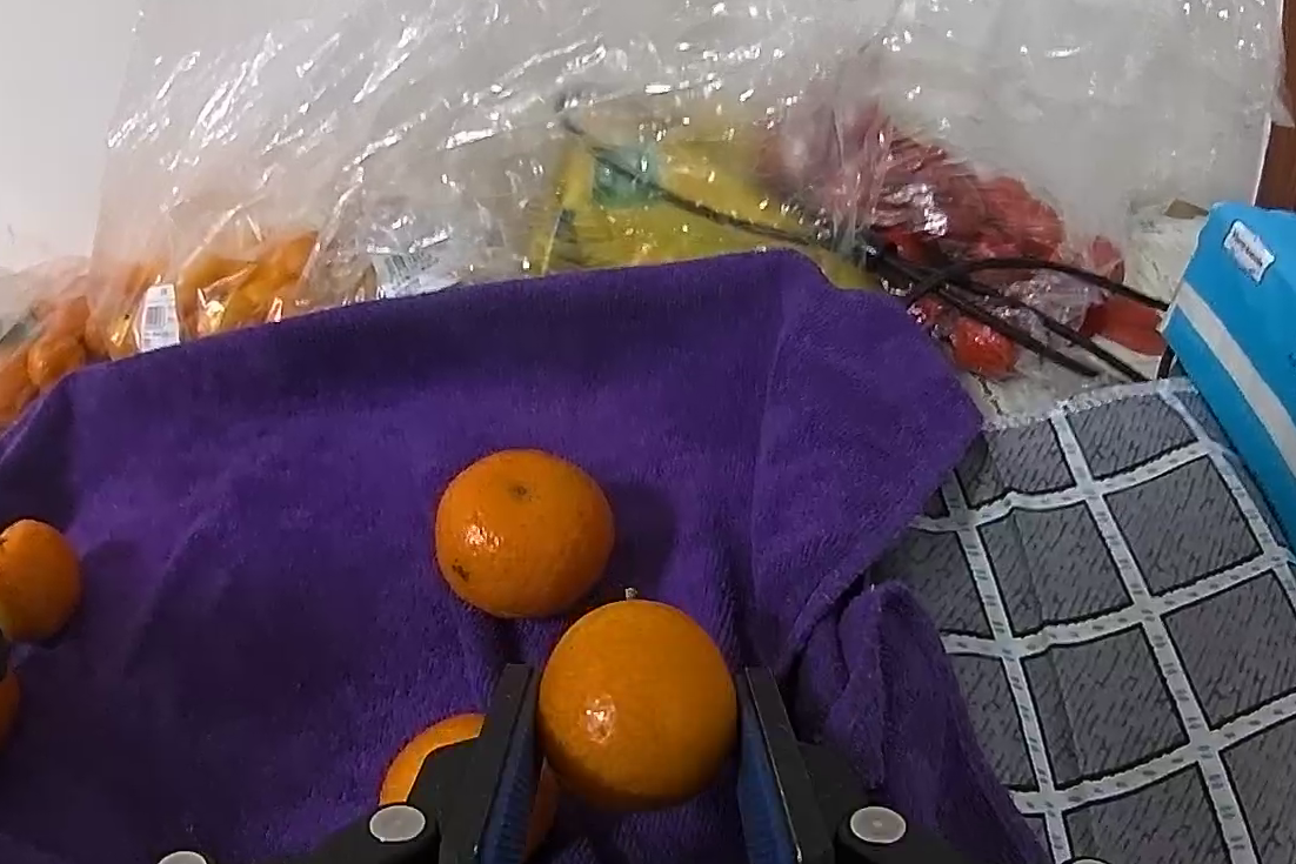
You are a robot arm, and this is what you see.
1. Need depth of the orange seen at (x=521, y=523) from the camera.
It's roughly 0.159 meters from the lens.
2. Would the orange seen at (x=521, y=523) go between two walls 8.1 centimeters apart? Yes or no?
Yes
